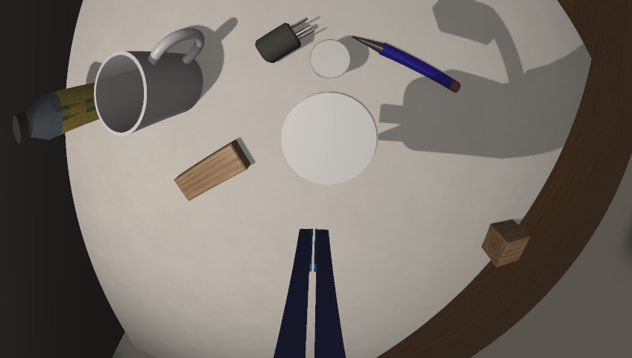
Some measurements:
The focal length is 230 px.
Question: Checking: how far is the plug at (x=282, y=41) from my camera right now? No need to be exact. Tell me briefly.
Answer: Roughly 164 mm from the viewpoint.

Question: Checking: how far is the block at (x=212, y=170) from my camera right now? No need to be exact. Tell me briefly.
Answer: Roughly 232 mm from the viewpoint.

Question: Checking: how far is the marker at (x=412, y=63) from my camera right now? No need to be exact. Tell me briefly.
Answer: Roughly 190 mm from the viewpoint.

Question: Checking: how far is the cylinder at (x=330, y=59) from my camera right now? No need to be exact. Tell me briefly.
Answer: Roughly 158 mm from the viewpoint.

Question: Checking: how far is the mug at (x=161, y=83) from my camera right now? No need to be exact. Tell me briefly.
Answer: Roughly 140 mm from the viewpoint.

